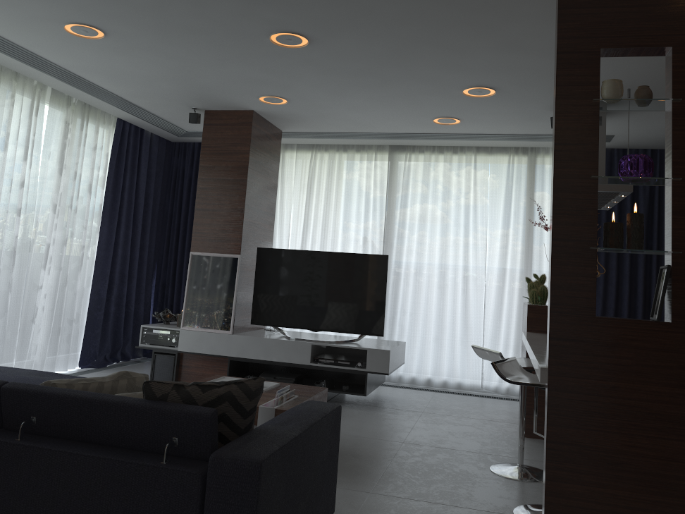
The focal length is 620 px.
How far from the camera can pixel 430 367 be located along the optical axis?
6675 millimetres

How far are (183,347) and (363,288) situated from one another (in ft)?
5.59

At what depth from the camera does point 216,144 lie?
5.76 meters

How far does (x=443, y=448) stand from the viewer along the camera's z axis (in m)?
4.23

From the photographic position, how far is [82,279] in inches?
243

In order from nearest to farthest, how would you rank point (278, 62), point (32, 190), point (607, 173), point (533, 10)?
1. point (533, 10)
2. point (278, 62)
3. point (32, 190)
4. point (607, 173)

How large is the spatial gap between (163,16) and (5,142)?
219 cm

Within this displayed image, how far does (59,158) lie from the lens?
5.61m

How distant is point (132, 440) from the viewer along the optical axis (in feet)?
7.03

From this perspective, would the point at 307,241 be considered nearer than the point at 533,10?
No

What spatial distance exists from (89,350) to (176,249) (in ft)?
5.11

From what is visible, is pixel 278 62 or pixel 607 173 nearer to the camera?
pixel 278 62

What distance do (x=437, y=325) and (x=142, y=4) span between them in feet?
14.4

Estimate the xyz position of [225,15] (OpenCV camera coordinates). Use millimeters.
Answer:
(-690, -1425, 3564)

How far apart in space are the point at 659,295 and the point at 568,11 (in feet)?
4.11

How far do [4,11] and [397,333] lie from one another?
15.3 ft

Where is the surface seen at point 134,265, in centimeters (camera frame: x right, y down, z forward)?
(-229, 9, 690)

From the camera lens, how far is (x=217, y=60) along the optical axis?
14.3ft

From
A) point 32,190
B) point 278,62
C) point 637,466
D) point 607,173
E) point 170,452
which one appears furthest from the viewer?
point 607,173

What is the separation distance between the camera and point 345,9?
3.37 metres

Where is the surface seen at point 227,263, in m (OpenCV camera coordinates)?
(-1.04, 0.05, 5.66)

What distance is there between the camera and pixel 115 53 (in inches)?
172

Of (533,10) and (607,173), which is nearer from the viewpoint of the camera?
(533,10)
